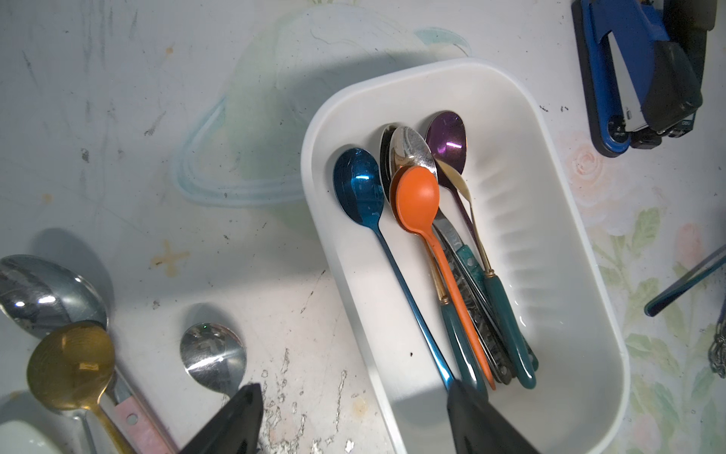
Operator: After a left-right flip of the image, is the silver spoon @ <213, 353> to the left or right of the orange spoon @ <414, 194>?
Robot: right
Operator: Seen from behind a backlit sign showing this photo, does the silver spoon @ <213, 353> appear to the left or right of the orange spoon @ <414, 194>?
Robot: right
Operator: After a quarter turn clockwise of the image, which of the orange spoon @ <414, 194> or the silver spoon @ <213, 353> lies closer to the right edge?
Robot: the orange spoon
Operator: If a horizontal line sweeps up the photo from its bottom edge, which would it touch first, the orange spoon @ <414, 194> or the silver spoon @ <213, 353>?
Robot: the silver spoon
